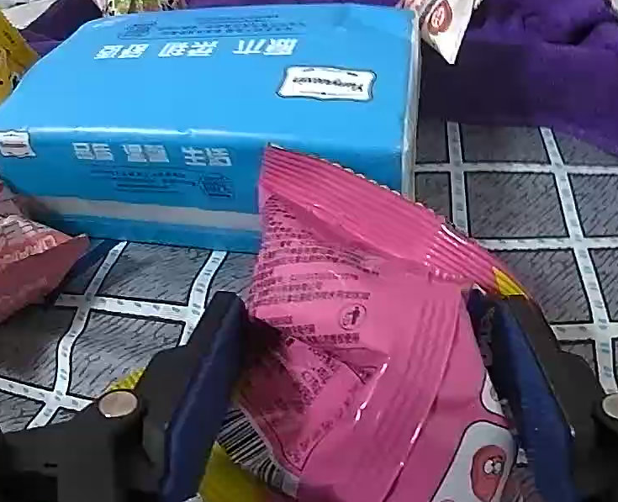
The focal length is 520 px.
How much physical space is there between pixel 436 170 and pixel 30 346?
0.171m

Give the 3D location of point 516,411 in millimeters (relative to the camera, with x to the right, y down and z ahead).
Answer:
(39, 32, 91)

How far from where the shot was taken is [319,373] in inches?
4.25

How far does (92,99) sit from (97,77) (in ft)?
0.041

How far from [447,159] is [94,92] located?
14.0 centimetres

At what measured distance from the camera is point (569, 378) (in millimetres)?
79

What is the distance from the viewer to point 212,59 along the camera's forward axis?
0.162 meters

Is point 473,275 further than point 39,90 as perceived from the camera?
No

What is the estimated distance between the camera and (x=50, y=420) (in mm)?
146

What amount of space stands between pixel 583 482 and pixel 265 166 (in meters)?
0.102

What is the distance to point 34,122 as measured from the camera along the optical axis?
0.158 m

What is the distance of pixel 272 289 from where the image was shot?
0.387 feet

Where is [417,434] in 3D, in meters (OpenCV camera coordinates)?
(0.020, 0.036, 0.094)

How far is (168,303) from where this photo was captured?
0.565 feet

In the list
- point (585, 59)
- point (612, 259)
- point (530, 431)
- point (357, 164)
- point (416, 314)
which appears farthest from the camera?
point (585, 59)

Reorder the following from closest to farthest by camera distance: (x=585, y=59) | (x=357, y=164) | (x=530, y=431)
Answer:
1. (x=530, y=431)
2. (x=357, y=164)
3. (x=585, y=59)

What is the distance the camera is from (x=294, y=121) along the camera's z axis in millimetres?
139

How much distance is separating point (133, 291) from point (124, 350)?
24 mm

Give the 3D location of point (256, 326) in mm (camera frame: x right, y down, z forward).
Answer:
(-12, 17, 118)

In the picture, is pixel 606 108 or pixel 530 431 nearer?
pixel 530 431

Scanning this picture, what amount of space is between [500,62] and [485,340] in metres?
0.134

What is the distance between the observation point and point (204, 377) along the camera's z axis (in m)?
0.091
